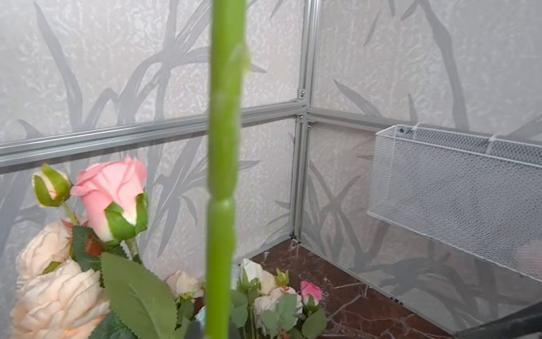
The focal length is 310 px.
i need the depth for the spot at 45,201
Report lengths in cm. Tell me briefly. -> About 20.0 centimetres.
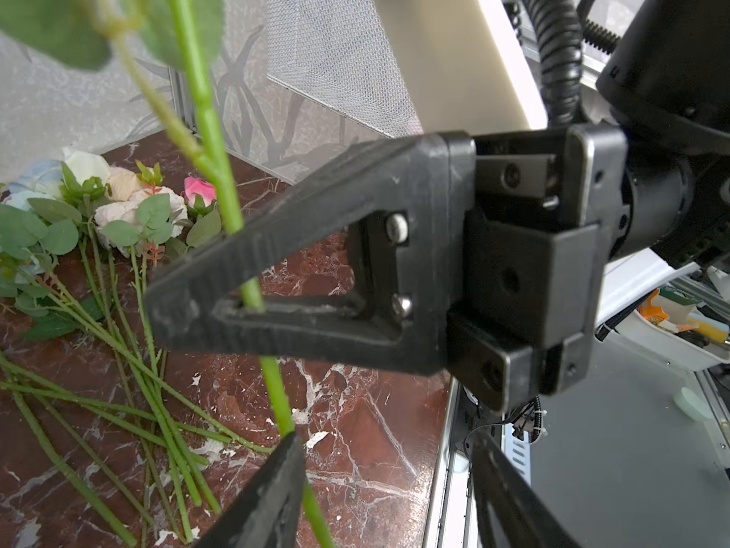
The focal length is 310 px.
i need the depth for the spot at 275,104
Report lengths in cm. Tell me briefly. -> About 66.8 centimetres.
